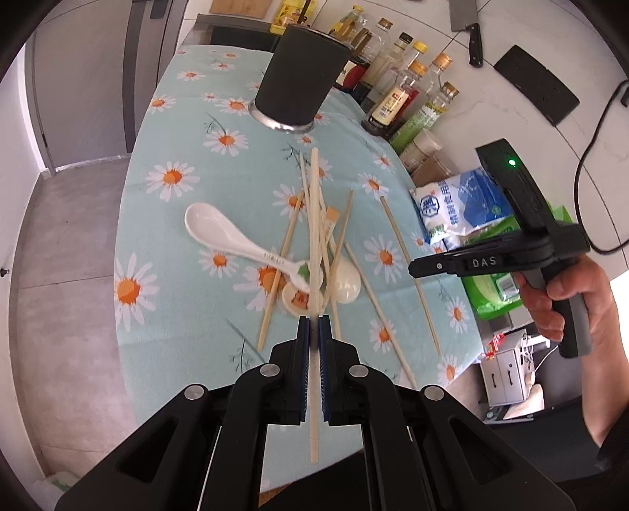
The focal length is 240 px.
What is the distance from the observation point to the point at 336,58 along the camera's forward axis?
242 mm

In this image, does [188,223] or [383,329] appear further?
[383,329]

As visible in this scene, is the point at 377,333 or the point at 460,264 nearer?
the point at 460,264

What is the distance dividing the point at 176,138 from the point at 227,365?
277 mm

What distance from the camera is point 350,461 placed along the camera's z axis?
18.1cm

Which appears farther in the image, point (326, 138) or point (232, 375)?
point (326, 138)

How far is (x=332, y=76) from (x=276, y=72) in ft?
0.265

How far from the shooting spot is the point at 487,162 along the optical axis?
0.456 ft

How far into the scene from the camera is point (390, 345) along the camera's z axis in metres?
0.250

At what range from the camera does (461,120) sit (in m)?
0.366

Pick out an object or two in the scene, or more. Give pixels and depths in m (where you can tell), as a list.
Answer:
- daisy tablecloth (188, 130): 0.260 m
- cream spoon (346, 283): 0.245 m
- white spoon (235, 235): 0.216 m
- dark utensil holder (298, 79): 0.265 m
- cleaver (467, 28)
- pale chopstick (313, 235): 0.133 m

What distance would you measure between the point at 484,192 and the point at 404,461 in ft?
1.387

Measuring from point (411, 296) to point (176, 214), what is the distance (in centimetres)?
29.0

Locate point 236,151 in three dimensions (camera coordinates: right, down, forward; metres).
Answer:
(-0.103, -0.144, 0.278)

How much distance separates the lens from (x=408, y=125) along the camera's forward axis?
16.53 inches

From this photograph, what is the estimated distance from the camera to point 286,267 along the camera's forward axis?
0.222 m

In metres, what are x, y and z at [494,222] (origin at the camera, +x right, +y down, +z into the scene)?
(0.300, -0.068, 0.324)

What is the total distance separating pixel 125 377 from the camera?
0.130 metres
